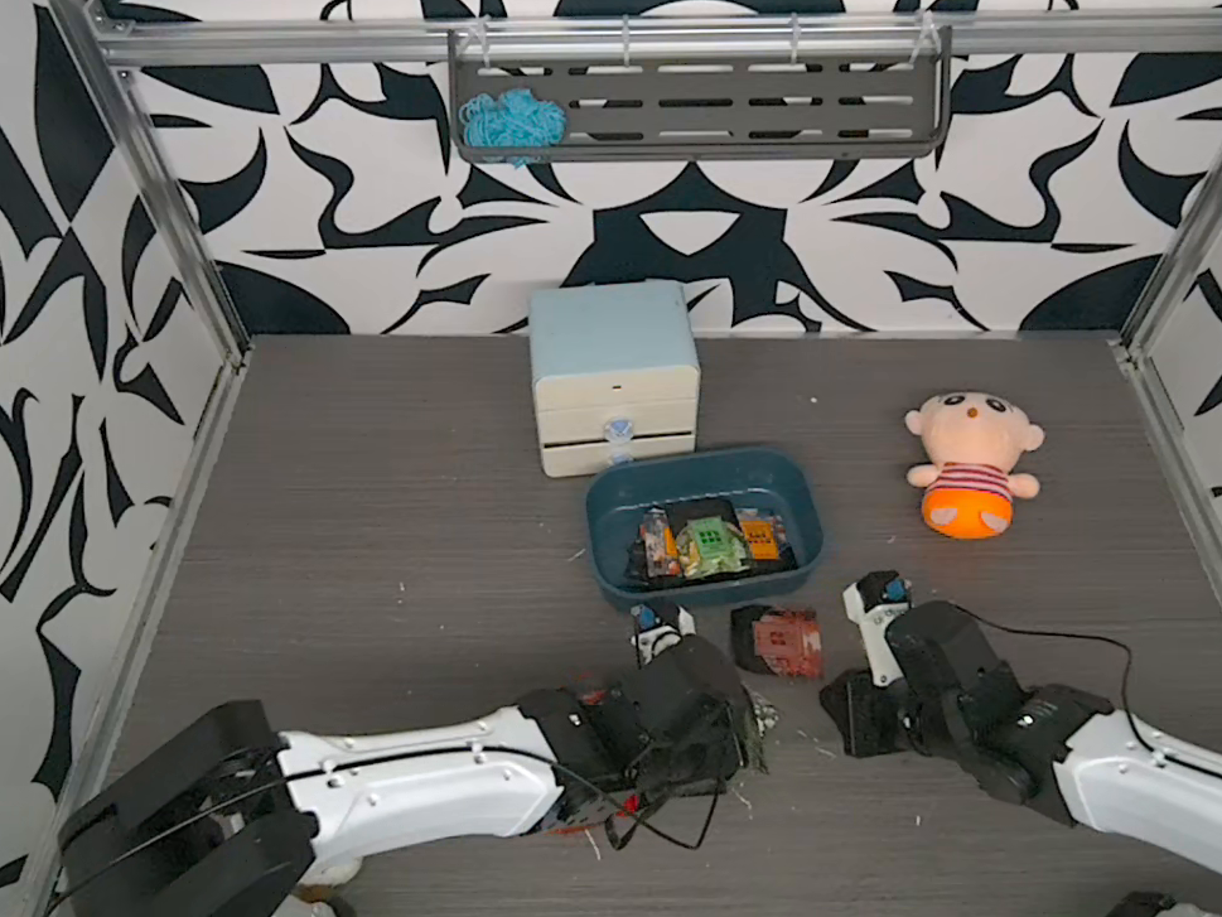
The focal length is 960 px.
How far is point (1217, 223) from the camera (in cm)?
109.5
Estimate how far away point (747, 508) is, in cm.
104.1
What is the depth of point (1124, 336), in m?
1.262
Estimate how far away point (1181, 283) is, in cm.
116.4
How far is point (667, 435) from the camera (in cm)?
106.2
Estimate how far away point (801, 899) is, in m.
0.812
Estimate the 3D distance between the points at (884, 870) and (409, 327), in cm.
84.5
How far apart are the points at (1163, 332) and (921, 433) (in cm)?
41.0
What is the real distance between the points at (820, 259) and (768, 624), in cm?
47.1
